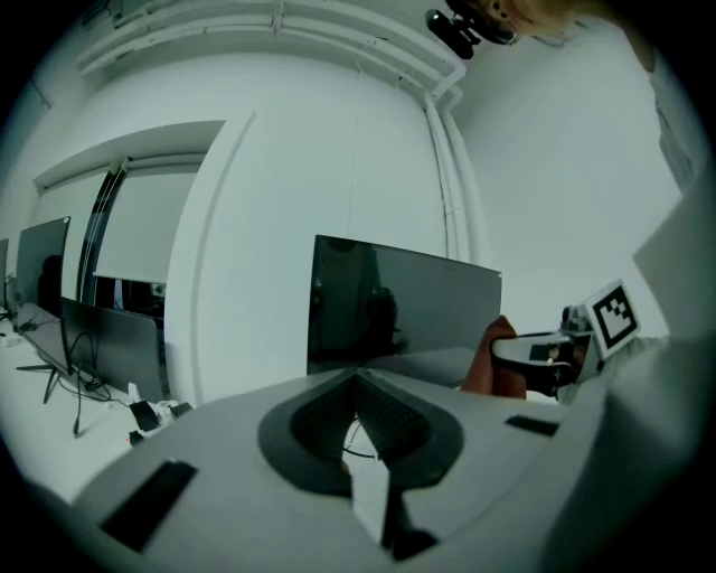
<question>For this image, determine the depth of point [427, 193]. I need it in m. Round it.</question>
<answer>about 0.77m</answer>
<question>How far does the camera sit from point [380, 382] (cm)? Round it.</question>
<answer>about 9cm</answer>
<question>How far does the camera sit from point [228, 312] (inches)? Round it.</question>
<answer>about 17in</answer>
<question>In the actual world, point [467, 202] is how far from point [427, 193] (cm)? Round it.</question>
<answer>about 30cm</answer>
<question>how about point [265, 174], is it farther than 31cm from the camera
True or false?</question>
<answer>true</answer>
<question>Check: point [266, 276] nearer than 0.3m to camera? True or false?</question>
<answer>false</answer>
